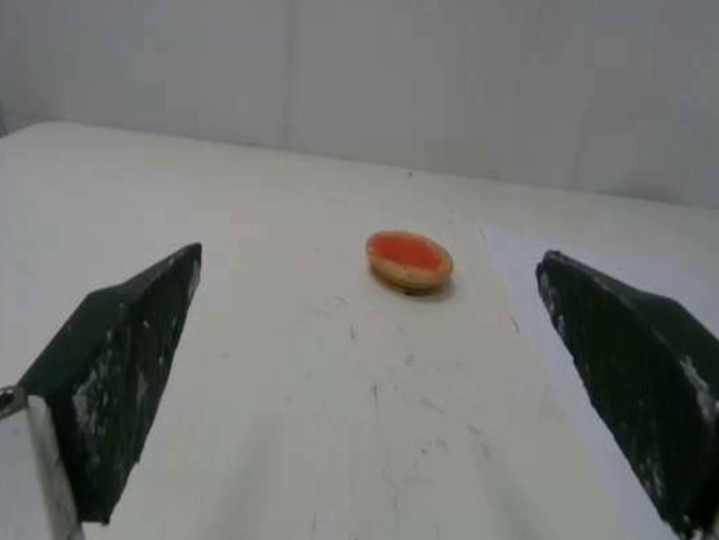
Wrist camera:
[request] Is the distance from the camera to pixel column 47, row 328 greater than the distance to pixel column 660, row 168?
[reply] No
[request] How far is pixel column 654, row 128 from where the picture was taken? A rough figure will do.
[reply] 595 mm
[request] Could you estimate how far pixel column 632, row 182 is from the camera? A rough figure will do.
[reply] 622 mm
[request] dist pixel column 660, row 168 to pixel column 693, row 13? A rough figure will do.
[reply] 147 mm
